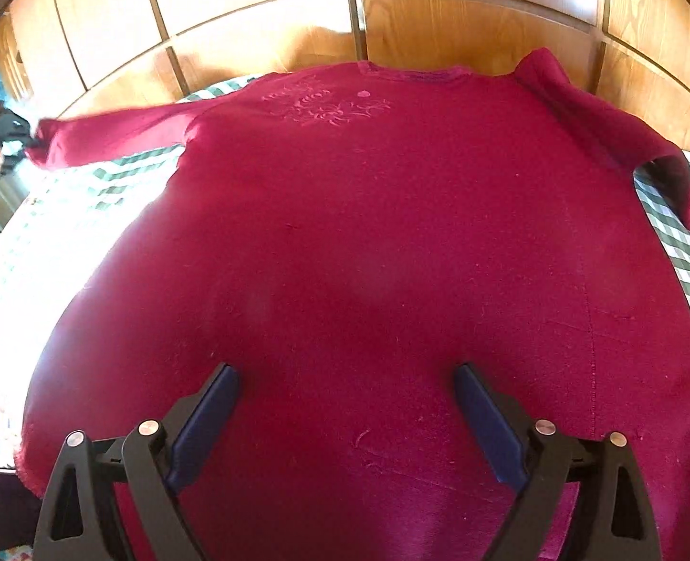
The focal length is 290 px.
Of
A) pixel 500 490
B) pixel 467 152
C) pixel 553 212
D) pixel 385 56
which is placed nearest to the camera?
pixel 500 490

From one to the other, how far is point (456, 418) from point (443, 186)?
117mm

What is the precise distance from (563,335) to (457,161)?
0.12 metres

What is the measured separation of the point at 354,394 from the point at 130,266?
0.14 m

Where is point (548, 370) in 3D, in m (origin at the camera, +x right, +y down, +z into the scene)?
(0.083, 0.036, 0.096)

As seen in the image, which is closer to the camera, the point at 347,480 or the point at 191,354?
the point at 347,480

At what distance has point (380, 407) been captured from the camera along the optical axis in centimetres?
9.8

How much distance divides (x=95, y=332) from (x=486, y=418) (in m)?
0.19

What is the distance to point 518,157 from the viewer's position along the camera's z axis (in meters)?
0.16

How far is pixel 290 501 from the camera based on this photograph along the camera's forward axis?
81 millimetres

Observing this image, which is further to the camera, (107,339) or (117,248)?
(117,248)

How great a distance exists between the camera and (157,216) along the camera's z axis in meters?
0.16

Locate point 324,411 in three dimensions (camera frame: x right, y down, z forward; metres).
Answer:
(-0.007, 0.047, 0.098)

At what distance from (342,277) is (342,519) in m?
0.10

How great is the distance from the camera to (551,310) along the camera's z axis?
0.356 feet

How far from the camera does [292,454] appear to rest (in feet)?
0.30

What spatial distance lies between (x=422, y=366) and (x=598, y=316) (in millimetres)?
96

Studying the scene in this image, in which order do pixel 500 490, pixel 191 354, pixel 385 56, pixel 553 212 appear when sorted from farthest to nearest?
pixel 385 56, pixel 553 212, pixel 191 354, pixel 500 490

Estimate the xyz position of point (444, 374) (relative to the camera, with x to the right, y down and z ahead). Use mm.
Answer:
(37, 35, 102)

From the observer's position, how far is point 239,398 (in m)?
0.10

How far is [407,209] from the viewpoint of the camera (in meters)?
0.14

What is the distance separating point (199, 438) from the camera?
0.07 m

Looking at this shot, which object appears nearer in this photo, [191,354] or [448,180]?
[191,354]
